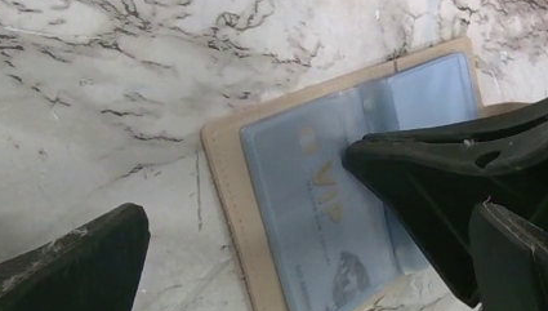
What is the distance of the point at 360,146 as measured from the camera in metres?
0.230

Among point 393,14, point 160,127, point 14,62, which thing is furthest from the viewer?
point 393,14

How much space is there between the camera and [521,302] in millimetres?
107

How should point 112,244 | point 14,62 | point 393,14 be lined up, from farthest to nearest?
point 393,14 → point 14,62 → point 112,244

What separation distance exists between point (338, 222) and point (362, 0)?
0.330ft

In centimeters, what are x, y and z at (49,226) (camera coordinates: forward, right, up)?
(18.6, -7.0, -2.2)

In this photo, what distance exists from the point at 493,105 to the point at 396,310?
0.407 feet

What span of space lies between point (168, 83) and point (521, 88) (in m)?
0.217

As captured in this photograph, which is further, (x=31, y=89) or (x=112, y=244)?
(x=31, y=89)

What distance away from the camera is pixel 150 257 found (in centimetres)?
20.4

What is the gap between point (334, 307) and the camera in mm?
250

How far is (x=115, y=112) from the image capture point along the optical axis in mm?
195

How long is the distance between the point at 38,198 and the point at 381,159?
0.122 m

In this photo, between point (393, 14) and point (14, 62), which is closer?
point (14, 62)

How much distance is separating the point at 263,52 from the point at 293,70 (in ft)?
0.051

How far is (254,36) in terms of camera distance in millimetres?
221

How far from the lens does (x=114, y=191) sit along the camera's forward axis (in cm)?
19.6

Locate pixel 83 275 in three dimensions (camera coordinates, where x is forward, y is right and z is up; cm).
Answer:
(11.5, -3.7, -2.4)

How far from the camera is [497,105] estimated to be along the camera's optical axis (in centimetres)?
29.8

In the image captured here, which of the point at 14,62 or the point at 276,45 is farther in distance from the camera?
the point at 276,45

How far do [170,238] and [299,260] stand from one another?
0.192 ft

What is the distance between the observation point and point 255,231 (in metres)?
0.226

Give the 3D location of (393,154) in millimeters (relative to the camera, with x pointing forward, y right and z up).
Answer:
(213, 47, 1)
